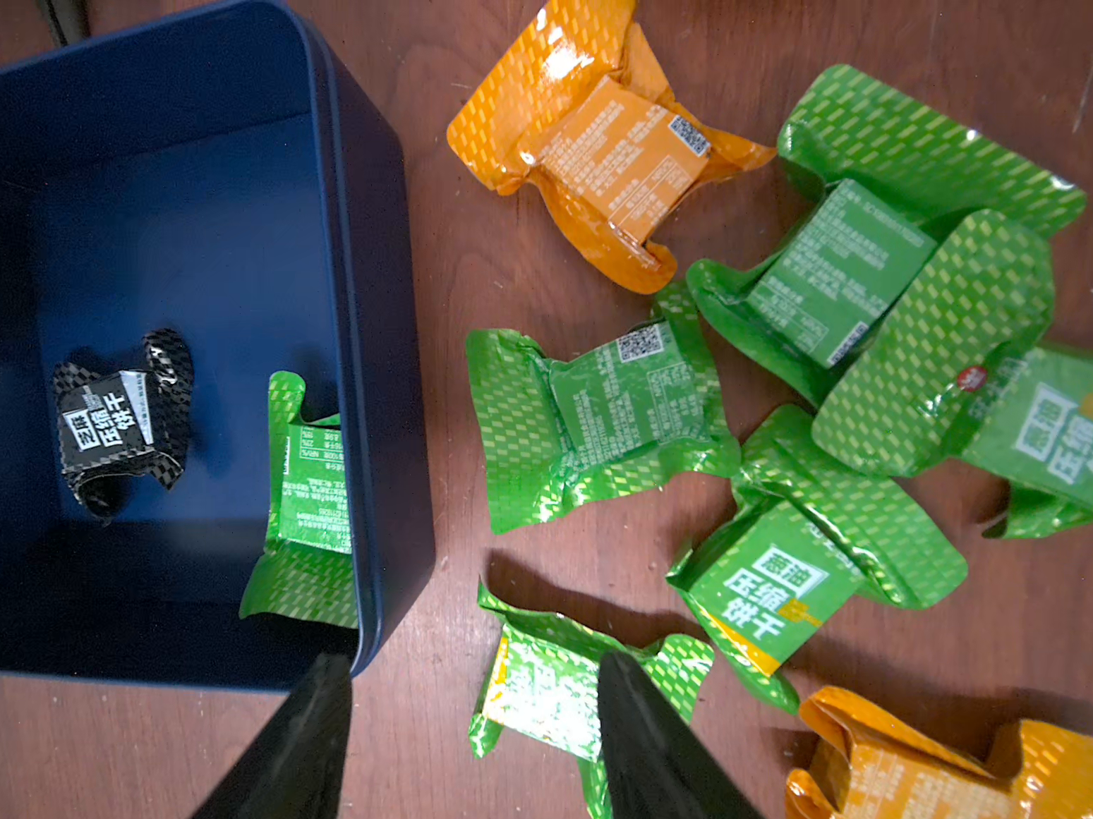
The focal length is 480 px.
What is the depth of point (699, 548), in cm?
16.0
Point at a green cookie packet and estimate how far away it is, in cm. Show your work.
Position in the image: (826, 536)
Edges: (707, 632), (889, 480)
Size in the image = √((889 − 707)² + (632 − 480)²) = 237 px
True size ≈ 6.8 cm
Depth = focal length × true size ÷ size in the image = 480 × 6.8 ÷ 237 = 13.8 cm
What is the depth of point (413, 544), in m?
0.163
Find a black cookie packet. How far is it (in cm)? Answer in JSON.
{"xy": [121, 413], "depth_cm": 19.1}
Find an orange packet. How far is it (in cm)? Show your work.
Position in the image: (572, 121)
Edges: (508, 50), (685, 195)
Size in the image = √((685 − 508)² + (195 − 50)²) = 229 px
True size ≈ 7.0 cm
Depth = focal length × true size ÷ size in the image = 480 × 7.0 ÷ 229 = 14.7 cm
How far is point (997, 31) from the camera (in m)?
0.138
